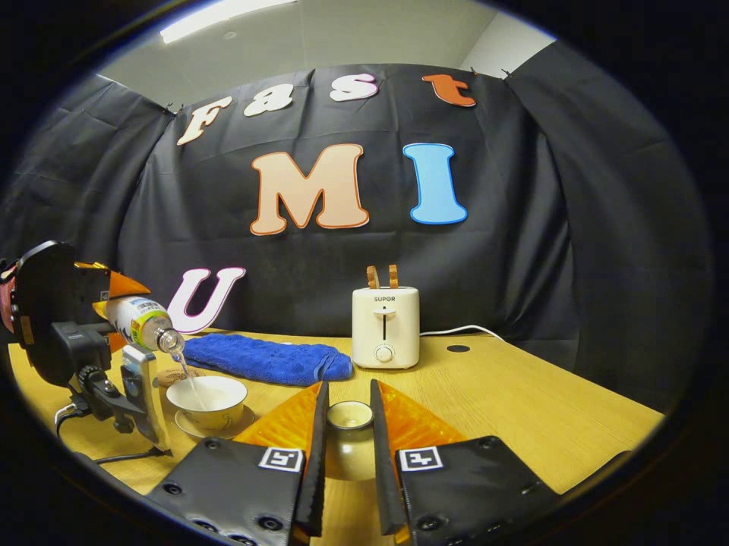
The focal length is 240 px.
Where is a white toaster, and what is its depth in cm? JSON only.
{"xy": [384, 305], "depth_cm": 42.5}
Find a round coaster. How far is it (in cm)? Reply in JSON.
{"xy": [181, 419], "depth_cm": 17.7}
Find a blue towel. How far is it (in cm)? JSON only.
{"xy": [252, 359], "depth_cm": 40.9}
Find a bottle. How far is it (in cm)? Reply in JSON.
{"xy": [151, 327], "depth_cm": 17.8}
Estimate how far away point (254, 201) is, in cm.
75.1
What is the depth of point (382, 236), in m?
0.688
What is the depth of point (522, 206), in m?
0.580
